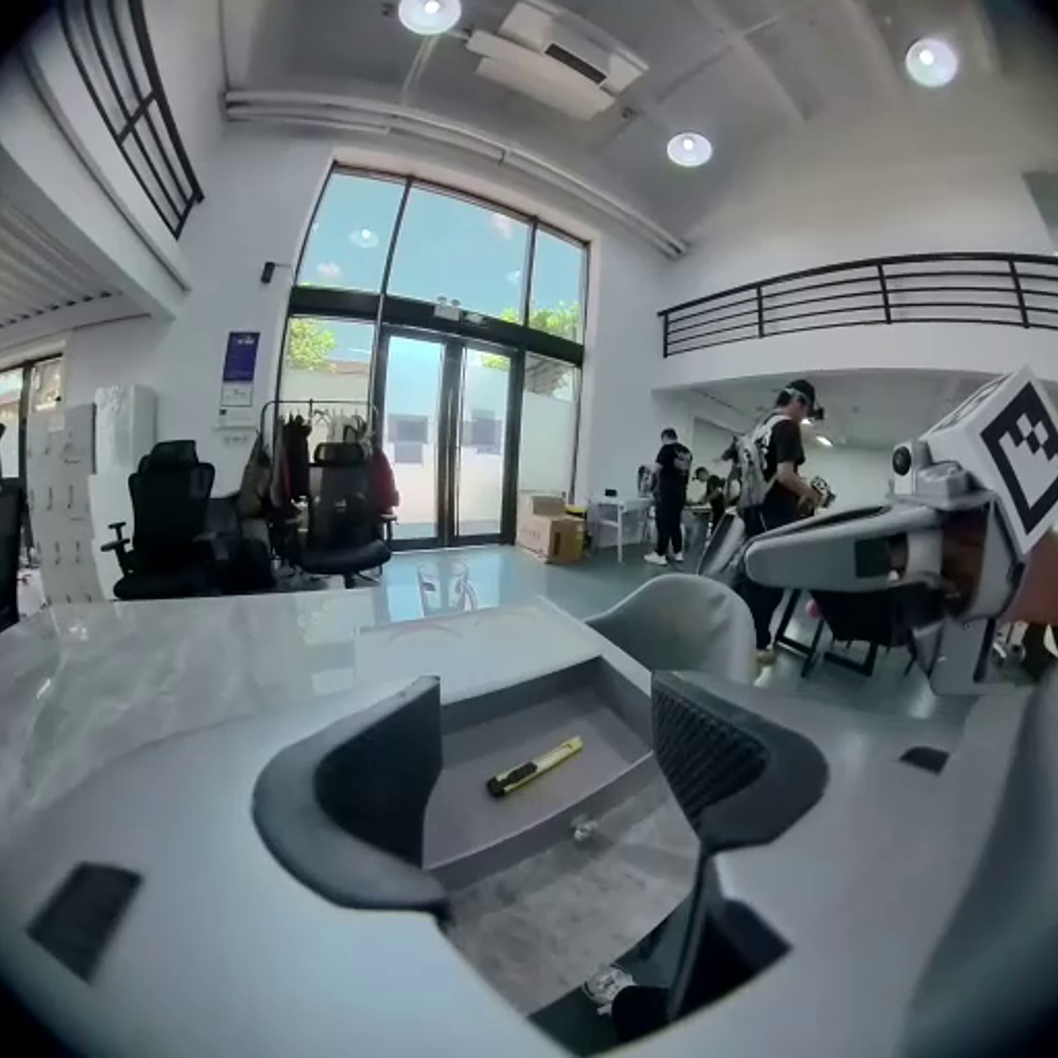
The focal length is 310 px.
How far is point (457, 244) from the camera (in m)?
2.755
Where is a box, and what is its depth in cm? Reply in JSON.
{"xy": [554, 538], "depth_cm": 317.2}
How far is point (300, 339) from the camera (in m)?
2.210
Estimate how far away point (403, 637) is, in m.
0.309
